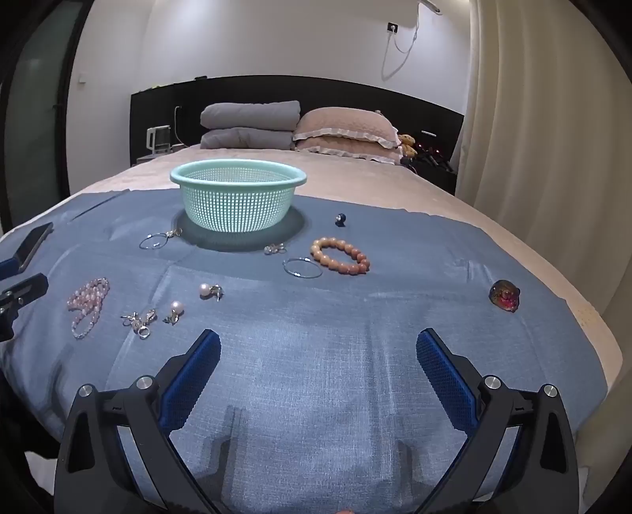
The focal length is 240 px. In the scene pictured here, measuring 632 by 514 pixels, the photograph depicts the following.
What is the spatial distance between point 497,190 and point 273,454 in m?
1.562

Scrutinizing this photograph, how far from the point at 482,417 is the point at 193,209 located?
332mm

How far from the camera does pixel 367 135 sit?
130.3 centimetres

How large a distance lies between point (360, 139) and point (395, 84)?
742mm

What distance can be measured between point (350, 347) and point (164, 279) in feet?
0.567

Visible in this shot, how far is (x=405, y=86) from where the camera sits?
4.737 ft

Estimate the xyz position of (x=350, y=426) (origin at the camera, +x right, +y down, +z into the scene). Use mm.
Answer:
(19, 88, 109)

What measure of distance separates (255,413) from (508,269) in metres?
0.397

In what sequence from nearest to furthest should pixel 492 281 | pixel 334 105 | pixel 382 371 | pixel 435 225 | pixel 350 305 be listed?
pixel 382 371, pixel 350 305, pixel 492 281, pixel 435 225, pixel 334 105

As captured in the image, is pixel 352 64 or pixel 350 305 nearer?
pixel 350 305

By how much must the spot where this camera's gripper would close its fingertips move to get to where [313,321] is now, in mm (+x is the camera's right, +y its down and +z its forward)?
(-3, 6, 47)

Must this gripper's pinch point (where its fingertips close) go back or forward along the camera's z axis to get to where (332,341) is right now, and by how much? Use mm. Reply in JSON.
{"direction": "forward", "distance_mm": 32}

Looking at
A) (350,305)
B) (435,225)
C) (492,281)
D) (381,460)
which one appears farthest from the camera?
(435,225)

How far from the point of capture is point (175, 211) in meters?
0.331

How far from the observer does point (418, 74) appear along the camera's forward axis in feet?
4.518

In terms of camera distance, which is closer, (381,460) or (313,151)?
(381,460)

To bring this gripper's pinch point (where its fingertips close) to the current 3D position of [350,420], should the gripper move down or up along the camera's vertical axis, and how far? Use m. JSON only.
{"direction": "down", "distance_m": 0.049}

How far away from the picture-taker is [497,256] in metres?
0.334

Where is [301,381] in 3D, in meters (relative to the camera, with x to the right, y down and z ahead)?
(-0.008, 0.070, 0.132)

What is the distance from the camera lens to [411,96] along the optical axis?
1.476m

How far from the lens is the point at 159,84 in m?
1.347

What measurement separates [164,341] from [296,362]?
0.304 feet

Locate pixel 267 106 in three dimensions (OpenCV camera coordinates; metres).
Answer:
(-0.296, -0.961, 1.241)

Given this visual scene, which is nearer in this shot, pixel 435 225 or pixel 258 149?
pixel 435 225

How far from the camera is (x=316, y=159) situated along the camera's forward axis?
1033mm

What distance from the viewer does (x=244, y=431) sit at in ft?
0.328

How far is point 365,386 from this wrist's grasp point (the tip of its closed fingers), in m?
0.048
